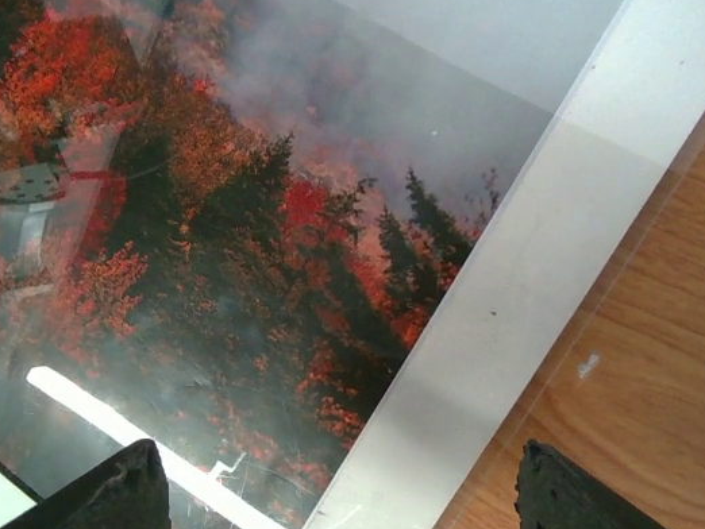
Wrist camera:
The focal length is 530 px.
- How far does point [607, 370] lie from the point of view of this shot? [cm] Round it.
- Its depth is about 12 cm.
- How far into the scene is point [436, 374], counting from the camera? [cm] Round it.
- About 13 cm.
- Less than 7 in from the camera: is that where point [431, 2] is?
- yes
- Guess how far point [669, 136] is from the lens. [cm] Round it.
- Around 12 cm.
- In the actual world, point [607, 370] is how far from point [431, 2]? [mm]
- I get 96 mm.
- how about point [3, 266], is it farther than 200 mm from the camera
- no
